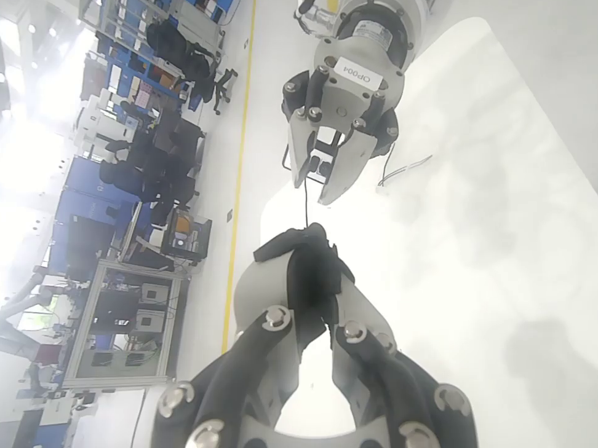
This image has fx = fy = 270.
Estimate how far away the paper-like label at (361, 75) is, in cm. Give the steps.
Actual span ≈ 3.8 cm
Endpoints: (335, 63), (380, 85)
Span in pixels = √((380 − 335)² + (85 − 63)²) = 50 px
Distance from the camera = focal length × actual span / span in pixels = 270 × 3.8 / 50 = 20.5 cm
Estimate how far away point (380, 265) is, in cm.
41.2
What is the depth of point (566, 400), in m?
0.230
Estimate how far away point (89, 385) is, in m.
2.481
